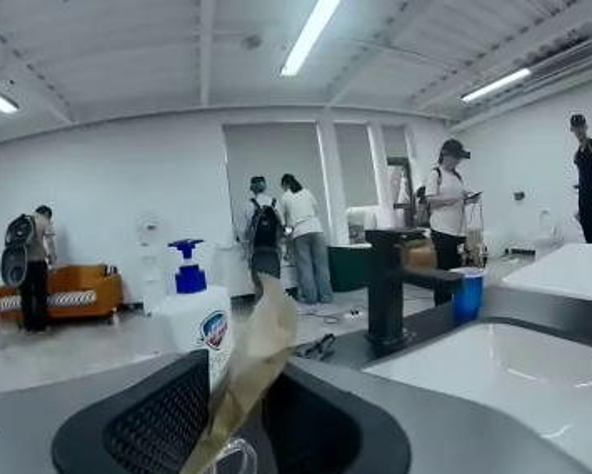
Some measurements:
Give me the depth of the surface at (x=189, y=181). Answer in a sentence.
I'd estimate 9.9 feet.

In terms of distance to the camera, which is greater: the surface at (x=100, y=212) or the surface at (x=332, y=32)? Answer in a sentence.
It would be the surface at (x=100, y=212).

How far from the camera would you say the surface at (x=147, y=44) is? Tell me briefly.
Roughly 5.6 feet.

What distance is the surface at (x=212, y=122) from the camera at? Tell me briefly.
Approximately 10.2 feet.

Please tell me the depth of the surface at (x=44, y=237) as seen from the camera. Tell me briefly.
Around 6.1 feet.

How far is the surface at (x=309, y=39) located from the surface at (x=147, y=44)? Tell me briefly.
Roughly 4.9 feet in a straight line.

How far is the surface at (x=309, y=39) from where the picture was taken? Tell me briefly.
Depth: 6.0 feet.

